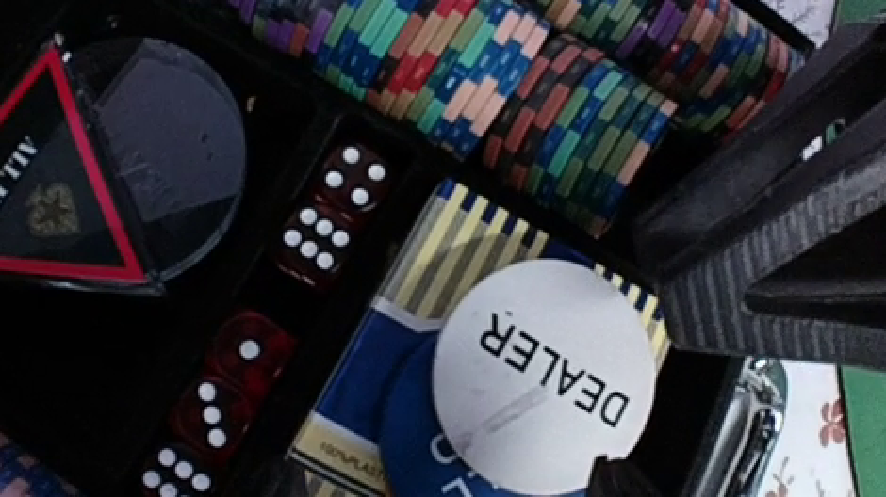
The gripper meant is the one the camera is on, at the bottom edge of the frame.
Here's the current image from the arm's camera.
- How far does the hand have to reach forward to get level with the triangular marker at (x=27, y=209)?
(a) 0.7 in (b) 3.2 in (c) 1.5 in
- (c) 1.5 in
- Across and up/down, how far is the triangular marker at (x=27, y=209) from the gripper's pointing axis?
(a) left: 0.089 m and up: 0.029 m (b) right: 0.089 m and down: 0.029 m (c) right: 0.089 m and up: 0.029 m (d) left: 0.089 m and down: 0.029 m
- (a) left: 0.089 m and up: 0.029 m
